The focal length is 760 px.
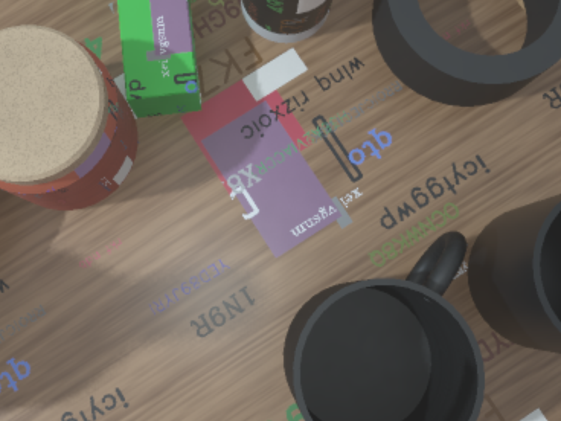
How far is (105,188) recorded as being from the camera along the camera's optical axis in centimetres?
40.5

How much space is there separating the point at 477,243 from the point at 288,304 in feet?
0.358

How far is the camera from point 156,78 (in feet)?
1.299

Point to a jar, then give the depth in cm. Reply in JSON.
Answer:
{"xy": [41, 118], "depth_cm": 33.7}

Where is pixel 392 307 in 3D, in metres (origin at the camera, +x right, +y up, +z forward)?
(0.061, -0.053, 0.427)

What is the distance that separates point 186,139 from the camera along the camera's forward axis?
0.436m

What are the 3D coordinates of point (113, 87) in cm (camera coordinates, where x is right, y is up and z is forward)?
(-8.1, 5.9, 36.0)

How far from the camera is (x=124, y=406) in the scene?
0.418m

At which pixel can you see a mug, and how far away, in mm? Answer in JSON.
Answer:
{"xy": [389, 366], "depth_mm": 424}

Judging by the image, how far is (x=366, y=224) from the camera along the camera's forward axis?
0.436 meters

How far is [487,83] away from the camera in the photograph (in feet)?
1.307

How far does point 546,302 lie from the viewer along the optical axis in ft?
1.104

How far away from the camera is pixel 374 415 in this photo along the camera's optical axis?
42.0cm
